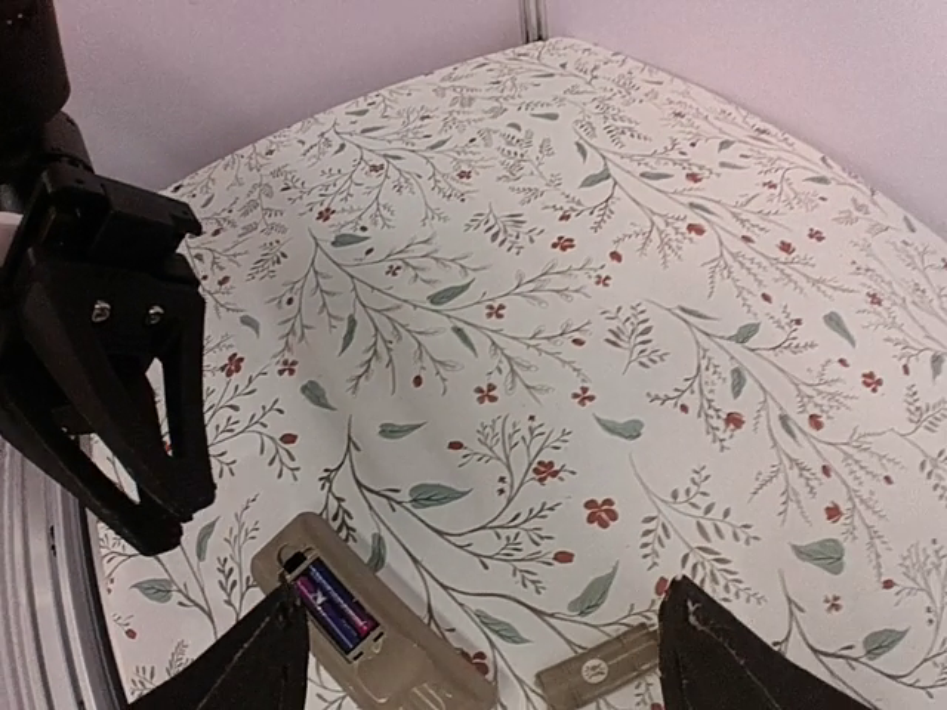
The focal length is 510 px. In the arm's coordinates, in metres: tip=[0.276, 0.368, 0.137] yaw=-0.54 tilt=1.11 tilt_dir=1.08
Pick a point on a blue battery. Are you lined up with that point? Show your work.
Blue battery: pixel (327, 583)
Spot straight below the gripper: (515, 651)
Offset right in the image: about -0.083 m
Offset up in the image: about 0.028 m
Image right, in the arm's axes = (cos(yaw), sin(yaw)) = (cos(-0.54), sin(-0.54)) = (0.858, -0.514)
Image up, in the arm's axes = (-sin(yaw), cos(yaw)) = (0.514, 0.858)
Move = offset right * image right + offset up * image up = -0.083 * (0.858, -0.514) + 0.028 * (0.514, 0.858) = (-0.057, 0.067) m
Goal = tip + move = (0.276, 0.368) + (-0.057, 0.067) = (0.219, 0.435) m
Distance to move = sqrt((-0.057)^2 + 0.067^2) = 0.088 m
Lined up (within 0.02 m)? 0.088 >= 0.02, so no
